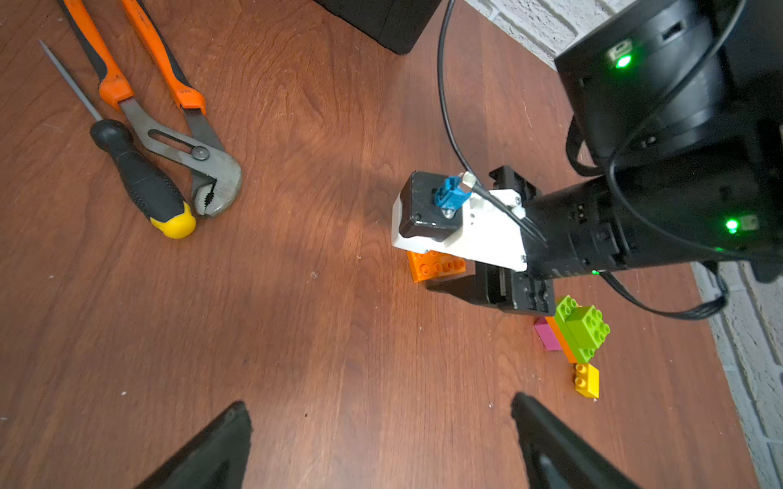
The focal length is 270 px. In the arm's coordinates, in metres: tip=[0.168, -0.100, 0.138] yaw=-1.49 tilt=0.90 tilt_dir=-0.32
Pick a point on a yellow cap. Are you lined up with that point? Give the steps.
Yellow cap: at (174, 224)
Where the gripper would land if it went straight down: (307, 379)
Error right in the image ~ -0.100 m
Error up in the image ~ 0.094 m
Image right, in the arm's axes = (cos(yaw), sin(yaw)) = (cos(-1.49), sin(-1.49)) = (0.081, -0.997)
Image up, in the arm's axes = (-sin(yaw), cos(yaw)) = (0.997, 0.081)
Move = error right * image right + error up * image up = -0.100 * (0.081, -0.997) + 0.094 * (0.997, 0.081) = (0.086, 0.107) m
Goal = tip + move = (0.168, -0.100) + (0.086, 0.107) = (0.254, 0.007) m
Distance to move = sqrt(0.086**2 + 0.107**2) = 0.137 m
Lined up (within 0.02 m)? 0.137 >= 0.02, so no
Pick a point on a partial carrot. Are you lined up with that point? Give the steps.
Partial carrot: at (576, 331)
Where the gripper would land if it went straight down: (307, 379)
Error right in the image ~ 0.295 m
Error up in the image ~ 0.039 m
Image right, in the arm's axes = (cos(yaw), sin(yaw)) = (cos(-1.49), sin(-1.49)) = (0.081, -0.997)
Image up, in the arm's axes = (-sin(yaw), cos(yaw)) = (0.997, 0.081)
Move = error right * image right + error up * image up = 0.295 * (0.081, -0.997) + 0.039 * (0.997, 0.081) = (0.063, -0.291) m
Goal = tip + move = (0.168, -0.100) + (0.063, -0.291) = (0.231, -0.391) m
Distance to move = sqrt(0.063**2 + (-0.291)**2) = 0.298 m
Lined up (within 0.02 m)? 0.298 >= 0.02, so no
